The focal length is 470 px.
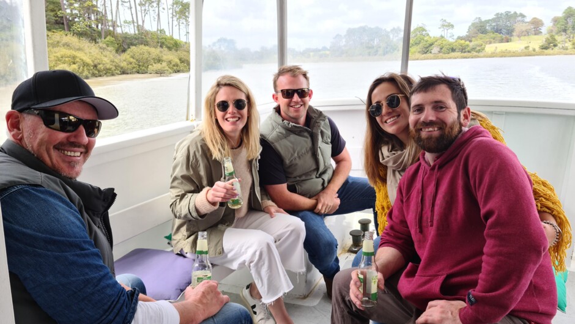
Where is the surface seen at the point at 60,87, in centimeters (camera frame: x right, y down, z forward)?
(-73, -24, 151)

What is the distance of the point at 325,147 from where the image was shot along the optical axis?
3385 mm

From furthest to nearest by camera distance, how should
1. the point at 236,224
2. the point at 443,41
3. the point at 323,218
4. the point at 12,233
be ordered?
the point at 443,41
the point at 323,218
the point at 236,224
the point at 12,233

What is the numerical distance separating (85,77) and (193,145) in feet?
2.39

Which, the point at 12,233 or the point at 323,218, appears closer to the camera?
the point at 12,233

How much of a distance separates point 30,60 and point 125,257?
1157 mm

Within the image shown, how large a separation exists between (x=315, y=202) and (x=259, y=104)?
1.56m

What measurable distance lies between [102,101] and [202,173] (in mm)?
1060

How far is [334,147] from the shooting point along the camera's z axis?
3.57m

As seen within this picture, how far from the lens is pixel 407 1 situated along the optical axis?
4418 mm

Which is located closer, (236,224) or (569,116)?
(236,224)

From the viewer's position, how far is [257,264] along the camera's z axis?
252 centimetres

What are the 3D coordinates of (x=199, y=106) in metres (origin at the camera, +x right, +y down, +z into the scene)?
(-0.67, -0.42, 3.55)

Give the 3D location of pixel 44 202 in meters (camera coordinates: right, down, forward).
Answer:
(-0.66, 0.11, 1.27)

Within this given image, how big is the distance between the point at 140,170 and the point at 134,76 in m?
0.61

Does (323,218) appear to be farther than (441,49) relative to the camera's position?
No

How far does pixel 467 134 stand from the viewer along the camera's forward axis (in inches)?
72.1

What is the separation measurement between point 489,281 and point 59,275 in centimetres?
134

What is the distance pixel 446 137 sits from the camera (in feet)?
6.15

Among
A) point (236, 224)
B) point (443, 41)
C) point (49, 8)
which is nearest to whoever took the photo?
point (49, 8)

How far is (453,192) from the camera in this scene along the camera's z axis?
5.93 feet

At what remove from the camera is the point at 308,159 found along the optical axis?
3.24 m

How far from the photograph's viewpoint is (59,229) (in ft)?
4.16
